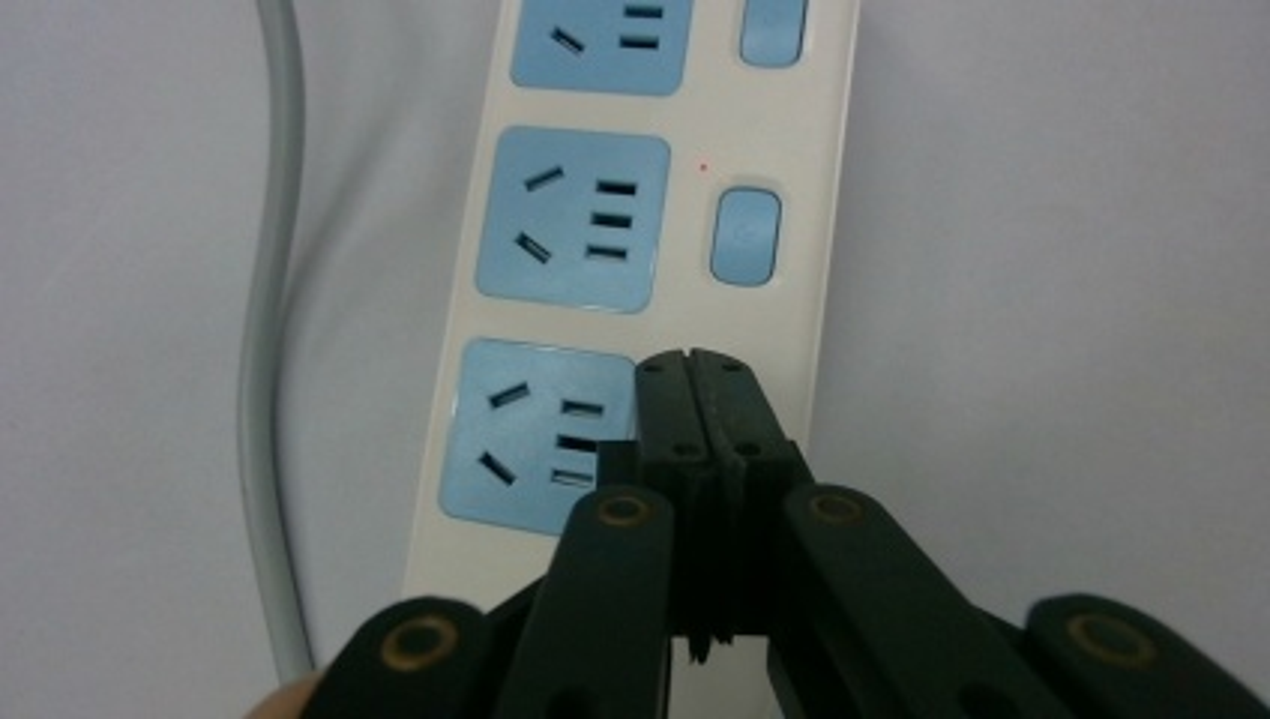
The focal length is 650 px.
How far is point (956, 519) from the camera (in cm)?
13.7
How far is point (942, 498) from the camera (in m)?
0.138
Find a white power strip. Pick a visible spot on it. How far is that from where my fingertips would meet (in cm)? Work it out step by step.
Where the fingertips would meet: pixel (690, 403), depth ≈ 11.4 cm
White power strip: pixel (645, 244), depth ≈ 12.2 cm
Ahead = object depth - fingertip depth = 12.2 - 11.4 = 0.8 cm
Right of the fingertips ≈ -0.8 cm
Down from the fingertips ≈ -2.9 cm
Distance = sqrt(ahead^2 + right^2 + down^2) = sqrt(0.8^2 + (-0.8)^2 + (-2.9)^2) = 3.1 cm
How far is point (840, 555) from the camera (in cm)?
6.3
